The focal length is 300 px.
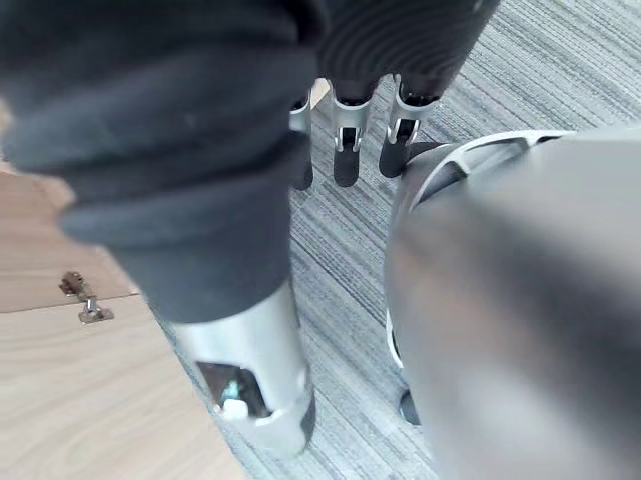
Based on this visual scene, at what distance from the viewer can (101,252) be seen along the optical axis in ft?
2.09

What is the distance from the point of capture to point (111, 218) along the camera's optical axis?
4.1 cm

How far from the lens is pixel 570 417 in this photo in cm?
7.3

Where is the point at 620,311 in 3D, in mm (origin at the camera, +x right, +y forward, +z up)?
(77, 75, -15)

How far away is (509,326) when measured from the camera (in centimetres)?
9.4

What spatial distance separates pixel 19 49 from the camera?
0.106 ft

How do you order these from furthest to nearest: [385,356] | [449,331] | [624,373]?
[385,356] > [449,331] > [624,373]

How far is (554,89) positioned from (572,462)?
662mm

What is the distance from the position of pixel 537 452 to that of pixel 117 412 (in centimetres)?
52.9

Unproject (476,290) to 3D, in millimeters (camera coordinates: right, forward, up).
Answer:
(58, 108, -14)

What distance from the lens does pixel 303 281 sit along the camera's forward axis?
1.999ft

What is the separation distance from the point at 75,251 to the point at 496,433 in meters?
0.71

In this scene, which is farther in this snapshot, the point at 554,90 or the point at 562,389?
the point at 554,90

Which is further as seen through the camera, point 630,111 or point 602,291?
point 630,111

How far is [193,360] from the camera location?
6.0 centimetres

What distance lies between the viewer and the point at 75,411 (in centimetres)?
39.6

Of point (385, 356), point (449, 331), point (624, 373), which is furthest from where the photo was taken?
point (385, 356)

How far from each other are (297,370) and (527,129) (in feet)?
2.10

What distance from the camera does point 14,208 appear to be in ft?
1.84

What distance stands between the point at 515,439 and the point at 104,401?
52.4 centimetres

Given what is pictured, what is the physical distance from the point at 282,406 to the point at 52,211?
780 millimetres

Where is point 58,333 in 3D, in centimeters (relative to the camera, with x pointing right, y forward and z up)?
(-36.4, 43.9, -12.1)
